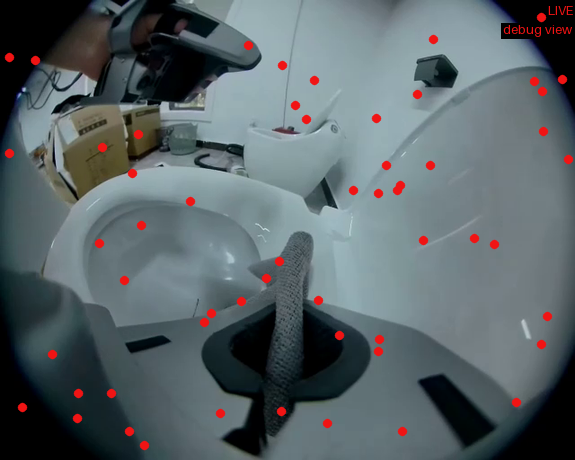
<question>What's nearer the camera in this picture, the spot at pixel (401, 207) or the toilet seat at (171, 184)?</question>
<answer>I'd say the spot at pixel (401, 207).</answer>
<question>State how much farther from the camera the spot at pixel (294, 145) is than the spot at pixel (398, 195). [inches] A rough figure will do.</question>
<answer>The gap is 23 inches.</answer>
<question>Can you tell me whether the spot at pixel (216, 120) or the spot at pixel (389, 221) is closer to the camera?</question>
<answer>The spot at pixel (389, 221) is in front.</answer>
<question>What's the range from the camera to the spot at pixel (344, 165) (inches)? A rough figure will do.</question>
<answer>Approximately 43 inches.</answer>
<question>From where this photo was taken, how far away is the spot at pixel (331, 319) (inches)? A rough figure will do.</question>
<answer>Somewhere near 3 inches.</answer>
